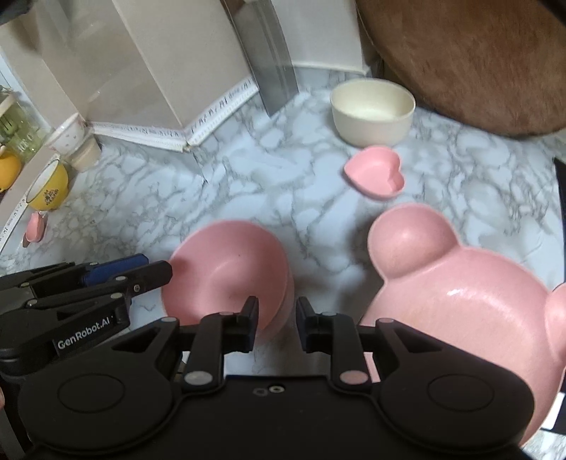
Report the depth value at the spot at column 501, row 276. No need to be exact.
0.15m
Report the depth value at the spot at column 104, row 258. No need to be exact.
0.33m
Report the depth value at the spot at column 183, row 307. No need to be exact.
0.19m
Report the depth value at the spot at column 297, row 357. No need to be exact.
0.21m
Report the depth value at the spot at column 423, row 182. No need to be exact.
0.27m
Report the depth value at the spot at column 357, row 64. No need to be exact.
0.33m
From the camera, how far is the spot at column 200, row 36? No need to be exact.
0.25m
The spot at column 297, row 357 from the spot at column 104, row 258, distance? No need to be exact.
0.31m
